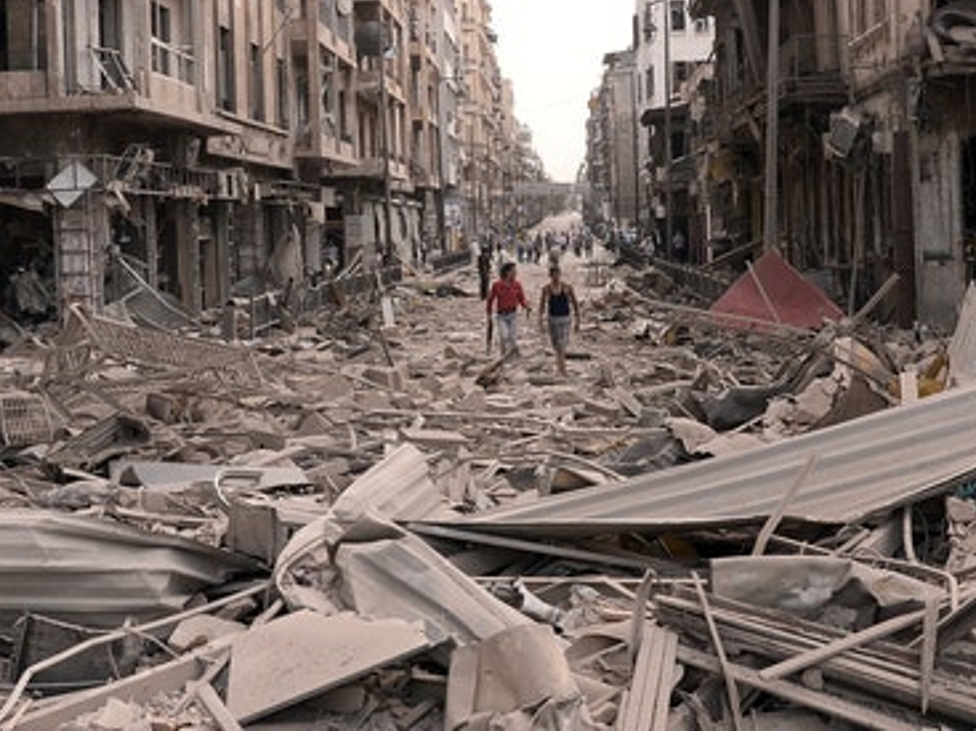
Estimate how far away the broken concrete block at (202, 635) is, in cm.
649.6
